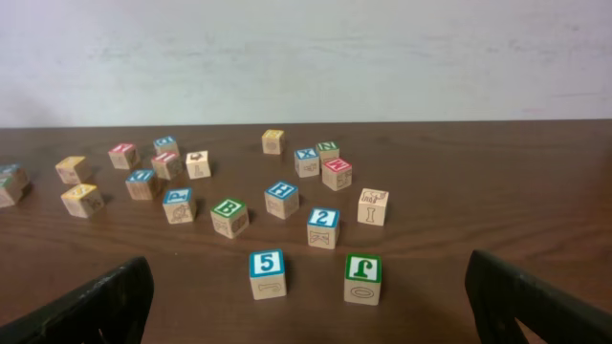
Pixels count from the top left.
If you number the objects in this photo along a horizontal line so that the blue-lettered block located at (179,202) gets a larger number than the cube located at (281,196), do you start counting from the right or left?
right
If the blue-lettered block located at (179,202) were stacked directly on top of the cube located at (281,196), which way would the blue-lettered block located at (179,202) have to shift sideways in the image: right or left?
right
